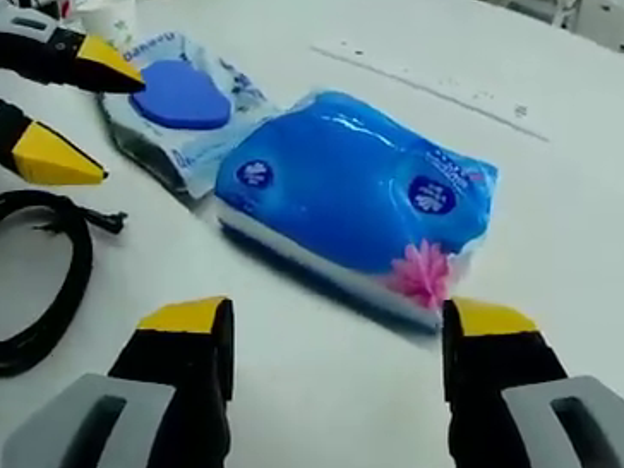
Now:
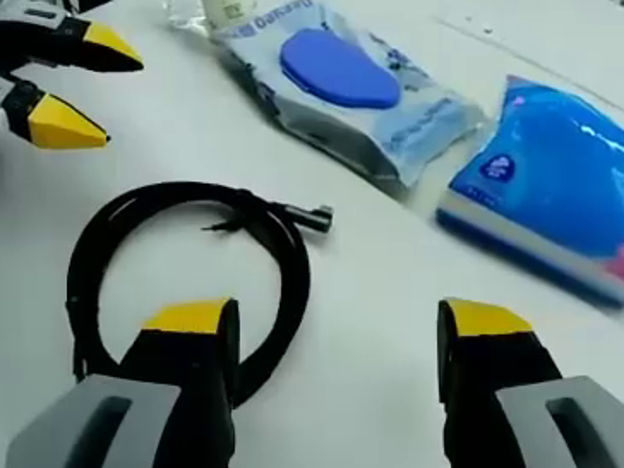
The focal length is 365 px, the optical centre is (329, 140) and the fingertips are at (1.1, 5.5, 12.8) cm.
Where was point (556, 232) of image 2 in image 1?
[321, 243]
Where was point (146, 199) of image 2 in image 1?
[3, 204]
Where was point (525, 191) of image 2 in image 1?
[282, 198]
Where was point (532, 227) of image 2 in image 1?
[295, 237]
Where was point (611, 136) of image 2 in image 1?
[384, 133]
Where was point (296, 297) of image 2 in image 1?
[73, 281]
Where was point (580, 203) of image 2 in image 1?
[343, 210]
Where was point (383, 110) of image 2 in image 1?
[207, 130]
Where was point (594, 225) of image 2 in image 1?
[362, 235]
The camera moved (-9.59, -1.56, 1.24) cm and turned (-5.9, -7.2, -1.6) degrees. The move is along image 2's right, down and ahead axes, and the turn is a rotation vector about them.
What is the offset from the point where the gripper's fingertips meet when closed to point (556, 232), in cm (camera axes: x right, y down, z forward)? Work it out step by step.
Match in image 1: (321, 243)
Lens distortion: too large to triangulate
Depth ≈ 14.7 cm
Right of the camera ≈ 10.9 cm
Down from the camera ≈ 4.4 cm
From the fingertips = (right, down, depth) − fingertips = (10.9, 4.4, 14.7) − (1.1, 5.5, 12.8) = (9.8, -1.1, 1.9) cm
Between the fingers? no
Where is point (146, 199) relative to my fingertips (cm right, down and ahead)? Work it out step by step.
Match in image 1: (3, 204)
Lens distortion: too large to triangulate
Depth ≈ 18.4 cm
Right of the camera ≈ -10.3 cm
Down from the camera ≈ 3.3 cm
From the fingertips = (right, down, depth) − fingertips = (-10.3, 3.3, 18.4) − (1.1, 5.5, 12.8) = (-11.4, -2.2, 5.6) cm
Between the fingers? no
